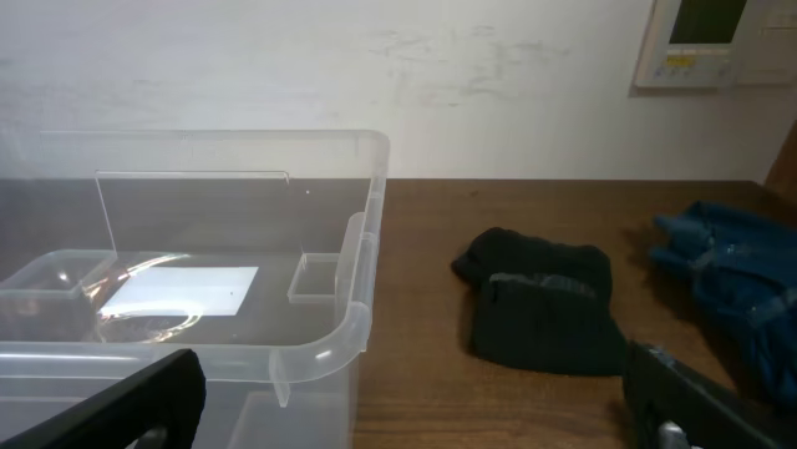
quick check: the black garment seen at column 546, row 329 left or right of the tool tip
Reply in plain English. Relative to the gripper, the black garment seen at column 546, row 329 is on the right.
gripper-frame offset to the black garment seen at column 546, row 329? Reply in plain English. Using the gripper's own axes, the move from the fingertips to the black garment seen at column 546, row 329 is 11.4 cm right, 13.0 cm down and 17.4 cm forward.
